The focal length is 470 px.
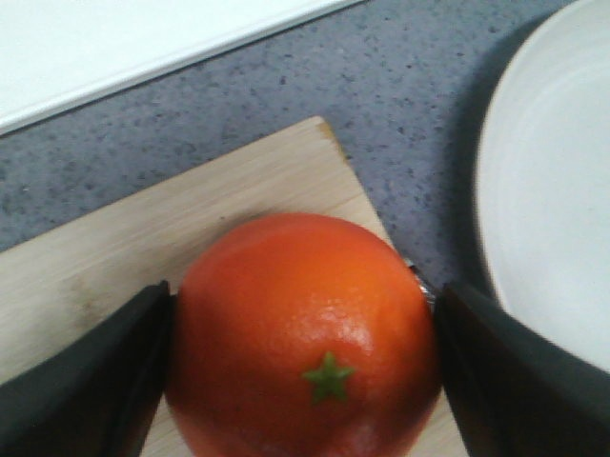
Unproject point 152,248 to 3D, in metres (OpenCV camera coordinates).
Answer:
(-0.050, 0.013, 0.152)

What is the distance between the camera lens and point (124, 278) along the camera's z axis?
5.85 inches

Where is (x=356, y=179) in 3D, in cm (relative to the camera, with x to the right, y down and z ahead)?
(1.9, -1.0, 17.0)

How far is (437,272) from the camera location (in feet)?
0.606

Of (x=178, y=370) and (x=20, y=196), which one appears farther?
(x=20, y=196)

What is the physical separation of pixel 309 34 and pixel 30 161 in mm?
118

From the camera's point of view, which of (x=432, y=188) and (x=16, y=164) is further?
(x=432, y=188)

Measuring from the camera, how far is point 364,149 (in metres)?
0.190

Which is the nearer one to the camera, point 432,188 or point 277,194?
point 277,194

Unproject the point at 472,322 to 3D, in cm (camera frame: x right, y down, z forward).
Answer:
(3.3, 2.3, 9.3)

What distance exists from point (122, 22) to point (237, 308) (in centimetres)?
13.7

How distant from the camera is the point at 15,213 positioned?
0.161m

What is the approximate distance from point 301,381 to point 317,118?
0.353 feet

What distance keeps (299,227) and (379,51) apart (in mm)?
121

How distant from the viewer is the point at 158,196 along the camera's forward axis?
0.156 m

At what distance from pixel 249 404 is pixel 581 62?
206 millimetres

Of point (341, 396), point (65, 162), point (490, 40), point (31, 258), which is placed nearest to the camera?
point (341, 396)

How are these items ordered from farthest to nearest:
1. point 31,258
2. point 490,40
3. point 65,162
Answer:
1. point 490,40
2. point 65,162
3. point 31,258

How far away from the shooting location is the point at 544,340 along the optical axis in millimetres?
81

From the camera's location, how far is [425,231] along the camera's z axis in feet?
0.615

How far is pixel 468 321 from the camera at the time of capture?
0.311 ft

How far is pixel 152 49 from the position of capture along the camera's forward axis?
0.178 m

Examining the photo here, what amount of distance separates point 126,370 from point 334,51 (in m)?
0.153
